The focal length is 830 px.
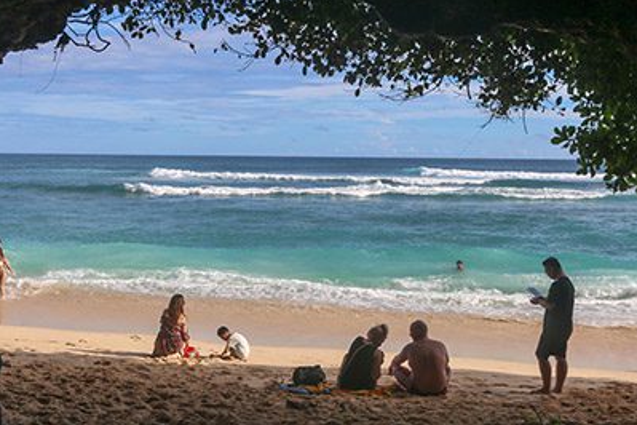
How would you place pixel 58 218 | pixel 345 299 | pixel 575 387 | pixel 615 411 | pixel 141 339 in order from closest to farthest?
pixel 615 411 < pixel 575 387 < pixel 141 339 < pixel 345 299 < pixel 58 218

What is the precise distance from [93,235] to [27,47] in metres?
28.8

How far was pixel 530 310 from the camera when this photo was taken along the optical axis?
21904mm

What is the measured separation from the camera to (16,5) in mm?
6475

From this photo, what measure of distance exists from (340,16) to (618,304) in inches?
702

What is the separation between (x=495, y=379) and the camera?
12369mm

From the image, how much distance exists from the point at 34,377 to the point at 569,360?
9755 millimetres

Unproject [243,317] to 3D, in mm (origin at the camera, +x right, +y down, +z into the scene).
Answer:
(-1734, 2378, 19054)

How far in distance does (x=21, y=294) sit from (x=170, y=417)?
14.4m

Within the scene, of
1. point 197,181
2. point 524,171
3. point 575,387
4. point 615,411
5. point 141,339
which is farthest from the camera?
point 524,171

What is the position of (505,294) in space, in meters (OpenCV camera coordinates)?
(5.29, 2.31, 24.13)

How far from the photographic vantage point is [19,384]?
956 centimetres

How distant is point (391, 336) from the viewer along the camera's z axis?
17.8 meters

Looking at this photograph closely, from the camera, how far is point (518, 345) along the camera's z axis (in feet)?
55.3

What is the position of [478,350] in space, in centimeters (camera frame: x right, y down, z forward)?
(302, 261, 1618)

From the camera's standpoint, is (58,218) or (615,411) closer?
(615,411)

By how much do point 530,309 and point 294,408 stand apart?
14.1m

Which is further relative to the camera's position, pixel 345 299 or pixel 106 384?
pixel 345 299

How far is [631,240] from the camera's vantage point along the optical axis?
35391 mm

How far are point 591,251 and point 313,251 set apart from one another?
10974 mm

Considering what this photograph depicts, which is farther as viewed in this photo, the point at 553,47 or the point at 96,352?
the point at 96,352

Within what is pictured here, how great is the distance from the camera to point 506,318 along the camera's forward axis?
20324mm

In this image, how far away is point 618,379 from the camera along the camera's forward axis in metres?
13.3
